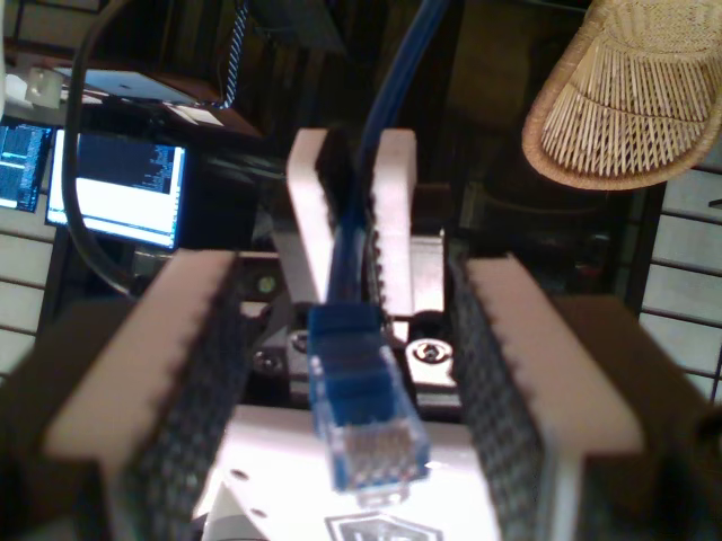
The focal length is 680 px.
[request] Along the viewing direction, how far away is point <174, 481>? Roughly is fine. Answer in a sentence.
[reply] The distance from the camera to point <174, 481> is 8 cm.
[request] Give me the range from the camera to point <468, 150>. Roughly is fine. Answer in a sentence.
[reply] Point <468, 150> appears at a camera distance of 241 cm.
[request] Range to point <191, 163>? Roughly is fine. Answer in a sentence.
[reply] The camera is separated from point <191, 163> by 219 cm.
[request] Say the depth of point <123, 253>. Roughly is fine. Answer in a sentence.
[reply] Point <123, 253> sits 228 cm from the camera.
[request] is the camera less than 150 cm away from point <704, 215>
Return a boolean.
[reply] false
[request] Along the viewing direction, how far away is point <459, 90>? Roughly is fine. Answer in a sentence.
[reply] Point <459, 90> sits 239 cm from the camera.
